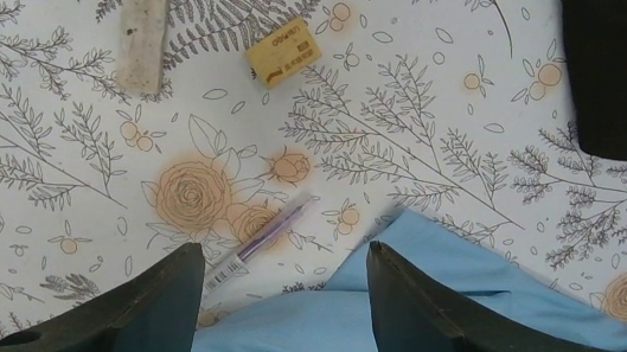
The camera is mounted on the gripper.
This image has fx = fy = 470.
Only counting the approach direction, the pale pink pen located at (294, 210) is forward of the fingertip plane by 77 mm.
